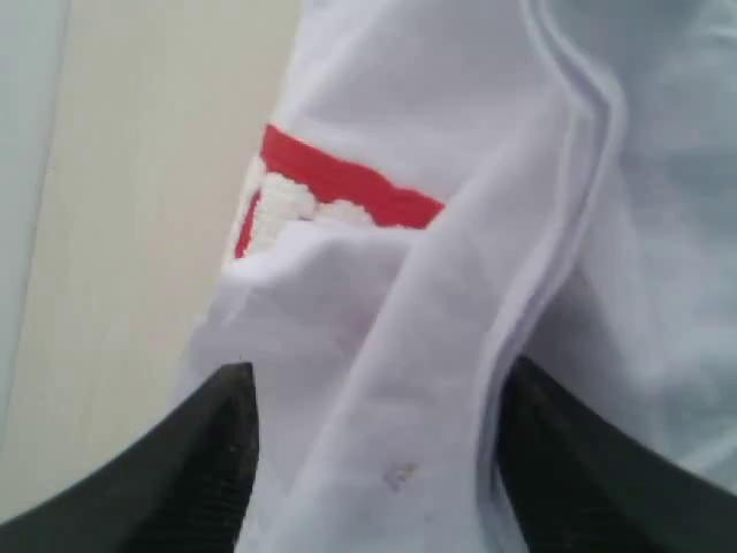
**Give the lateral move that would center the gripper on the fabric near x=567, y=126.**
4.5 cm right

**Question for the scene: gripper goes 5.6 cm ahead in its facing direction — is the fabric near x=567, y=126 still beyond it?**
no

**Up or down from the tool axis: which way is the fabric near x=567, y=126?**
up

